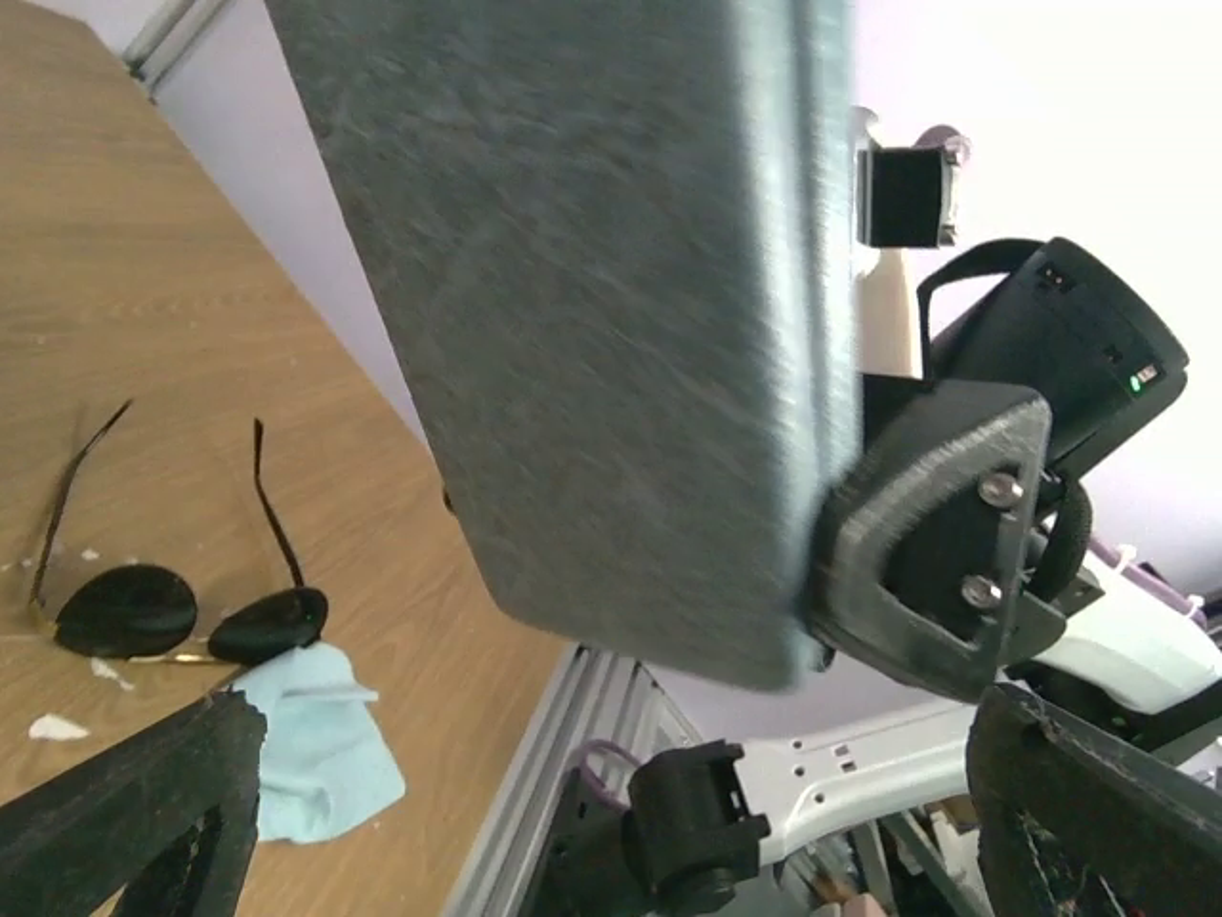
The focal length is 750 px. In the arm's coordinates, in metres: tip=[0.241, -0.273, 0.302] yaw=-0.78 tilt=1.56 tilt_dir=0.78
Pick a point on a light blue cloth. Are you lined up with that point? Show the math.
Light blue cloth: pixel (329, 772)
Going straight down, the gripper lands: below the image
Offset right in the image ≈ 0.098 m
Offset up in the image ≈ 0.218 m
Image right, in the arm's axes = (cos(yaw), sin(yaw)) = (cos(-0.78), sin(-0.78)) = (0.711, -0.703)
Image up, in the arm's axes = (-sin(yaw), cos(yaw)) = (0.703, 0.711)
Move = offset right × image right + offset up × image up = 0.098 × (0.711, -0.703) + 0.218 × (0.703, 0.711) = (0.223, 0.086) m
Target = tip + move = (0.241, -0.273) + (0.223, 0.086) = (0.464, -0.187) m
Length of the move = √(0.223² + 0.086²) = 0.239 m
Lined up (within 0.02 m)? 0.239 ≥ 0.02, so no
